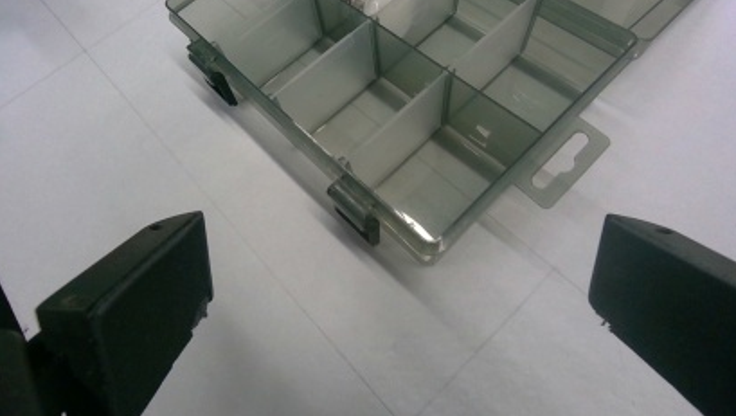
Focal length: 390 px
Which one's further back, the point at column 139, row 249 or the point at column 78, row 81?
Answer: the point at column 78, row 81
Depth to the point at column 130, row 303, please. In m, please.
Answer: 0.062 m
Give me the depth of the point at column 488, row 26. In m, please.
Answer: 0.227 m
I'd like the distance from the camera to the point at column 360, row 249. In m, please.
Answer: 0.185 m
Checking: how far is the point at column 484, row 377 from my camera right now? In m, please.
Answer: 0.159 m
What's the z-distance of the point at column 65, row 193 from the camera? In m, please.
Answer: 0.217 m
